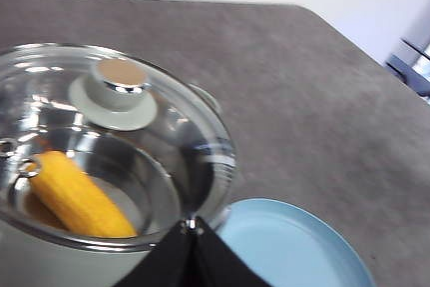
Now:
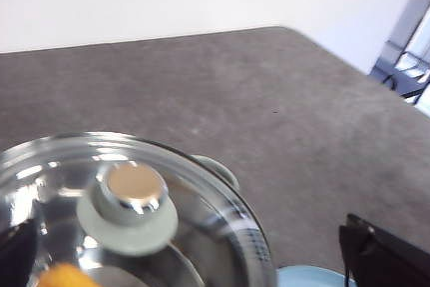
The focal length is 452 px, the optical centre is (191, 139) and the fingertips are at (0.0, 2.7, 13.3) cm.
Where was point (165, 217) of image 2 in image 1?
[145, 107]
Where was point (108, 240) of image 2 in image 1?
[92, 115]
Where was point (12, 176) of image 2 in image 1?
[20, 70]
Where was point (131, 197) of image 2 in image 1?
[116, 81]
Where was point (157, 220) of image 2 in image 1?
[137, 107]
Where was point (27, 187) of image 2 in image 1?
[32, 85]
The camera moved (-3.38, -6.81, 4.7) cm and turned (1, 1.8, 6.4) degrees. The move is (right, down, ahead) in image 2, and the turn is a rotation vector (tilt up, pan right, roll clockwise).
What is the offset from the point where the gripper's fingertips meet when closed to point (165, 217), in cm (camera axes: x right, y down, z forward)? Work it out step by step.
In image 1: (145, 107)
Lens distortion: small
Without the rotation = (145, 107) rotated by (-1, -1.8, -6.4) degrees = (128, 121)
Parallax in y = 121 - 217 = -96 px
Pixels from centre = 121 - 139 = -18 px
Depth = (focal length * move down - pixels from centre * move ahead) / parallax = (452 * (-6.81) - (-18) * 4.7) / (-96) = (-3078.12 - (-84.6)) / (-96) = -2993.52 / (-96) = 31.2 cm
Right of the camera = (x - centre x) * depth / focal length = (165 - 191) * 31.2 / 452 = -1.8 cm
Down from the camera = (y - centre y) * depth / focal length = (217 - 139) * 31.2 / 452 = 5.4 cm
Offset = (right, down, depth) - fingertips = (-1.8, 5.4, 31.2) - (0.0, 2.7, 13.3) = (-1.8, 2.7, 17.9) cm
Between the fingers? no
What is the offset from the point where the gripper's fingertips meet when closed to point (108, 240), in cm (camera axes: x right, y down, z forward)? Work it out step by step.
In image 1: (92, 115)
Lens distortion: small
Without the rotation = (92, 115) rotated by (-1, -1.8, -6.4) degrees = (75, 135)
Parallax in y = 135 - 240 = -105 px
Pixels from centre = 135 - 139 = -4 px
Depth = (focal length * move down - pixels from centre * move ahead) / parallax = (452 * (-6.81) - (-4) * 4.7) / (-105) = (-3078.12 - (-18.8)) / (-105) = -3059.32 / (-105) = 29.1 cm
Right of the camera = (x - centre x) * depth / focal length = (108 - 191) * 29.1 / 452 = -5.3 cm
Down from the camera = (y - centre y) * depth / focal length = (240 - 139) * 29.1 / 452 = 6.5 cm
Offset = (right, down, depth) - fingertips = (-5.3, 6.5, 29.1) - (0.0, 2.7, 13.3) = (-5.3, 3.8, 15.8) cm
Between the fingers? no
